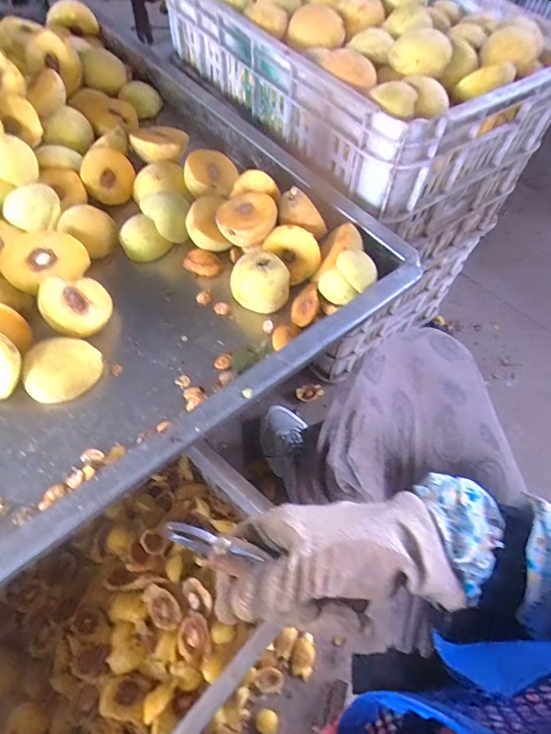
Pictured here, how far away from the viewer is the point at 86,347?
1.378ft

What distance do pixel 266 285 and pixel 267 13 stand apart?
35.2 centimetres

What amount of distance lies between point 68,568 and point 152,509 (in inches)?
4.62

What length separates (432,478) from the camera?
32.5 cm

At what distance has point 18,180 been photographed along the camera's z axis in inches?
18.83

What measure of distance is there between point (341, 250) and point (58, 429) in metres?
0.316

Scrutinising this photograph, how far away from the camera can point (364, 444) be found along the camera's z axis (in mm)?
420

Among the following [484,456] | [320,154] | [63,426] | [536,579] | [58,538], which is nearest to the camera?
[536,579]

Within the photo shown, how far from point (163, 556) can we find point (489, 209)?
685mm

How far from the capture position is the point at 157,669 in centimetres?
46.6

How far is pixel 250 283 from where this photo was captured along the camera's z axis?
17.42 inches

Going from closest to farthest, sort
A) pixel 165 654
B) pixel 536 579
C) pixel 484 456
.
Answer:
pixel 536 579
pixel 484 456
pixel 165 654

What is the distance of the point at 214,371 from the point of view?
42.9 centimetres

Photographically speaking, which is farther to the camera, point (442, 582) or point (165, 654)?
point (165, 654)

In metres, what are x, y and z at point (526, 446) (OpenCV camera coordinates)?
(0.477, 0.150, 0.838)

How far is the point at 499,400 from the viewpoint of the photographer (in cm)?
89.3

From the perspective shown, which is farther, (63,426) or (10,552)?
(63,426)

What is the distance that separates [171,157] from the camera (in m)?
0.544

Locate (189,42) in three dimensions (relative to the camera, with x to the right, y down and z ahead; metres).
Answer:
(-0.127, -0.484, 0.628)

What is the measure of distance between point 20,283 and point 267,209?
0.263 m

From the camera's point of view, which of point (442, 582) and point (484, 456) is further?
point (484, 456)

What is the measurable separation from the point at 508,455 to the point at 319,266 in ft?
0.835

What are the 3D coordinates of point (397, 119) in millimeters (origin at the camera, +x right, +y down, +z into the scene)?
(119, -242, 415)
